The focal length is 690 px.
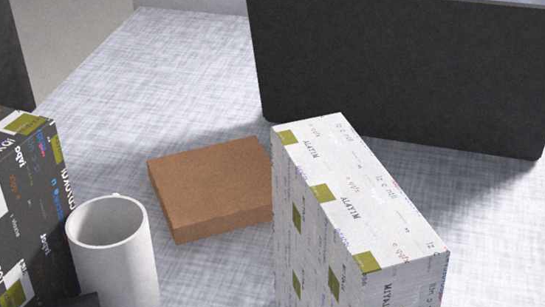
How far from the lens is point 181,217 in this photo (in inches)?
28.27

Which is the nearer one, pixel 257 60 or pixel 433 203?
pixel 433 203

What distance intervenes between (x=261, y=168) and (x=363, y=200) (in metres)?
0.327

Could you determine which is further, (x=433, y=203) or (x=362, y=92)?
(x=362, y=92)

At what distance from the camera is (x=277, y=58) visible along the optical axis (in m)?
0.816

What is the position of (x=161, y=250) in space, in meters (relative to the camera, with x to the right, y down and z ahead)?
(-0.115, 0.100, 0.715)

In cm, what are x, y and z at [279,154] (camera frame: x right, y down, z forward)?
(0.5, 0.1, 53.4)

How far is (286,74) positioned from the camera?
2.728 feet

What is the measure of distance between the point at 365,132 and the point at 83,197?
350 mm

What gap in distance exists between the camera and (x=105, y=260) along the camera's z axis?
583mm

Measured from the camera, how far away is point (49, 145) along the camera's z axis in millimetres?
575

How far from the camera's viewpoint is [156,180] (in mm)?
771

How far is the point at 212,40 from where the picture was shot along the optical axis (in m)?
1.105

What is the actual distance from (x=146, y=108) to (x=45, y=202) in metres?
0.371

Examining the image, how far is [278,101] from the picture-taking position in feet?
2.860

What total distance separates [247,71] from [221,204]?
33.5 centimetres

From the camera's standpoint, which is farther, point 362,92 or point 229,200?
point 362,92
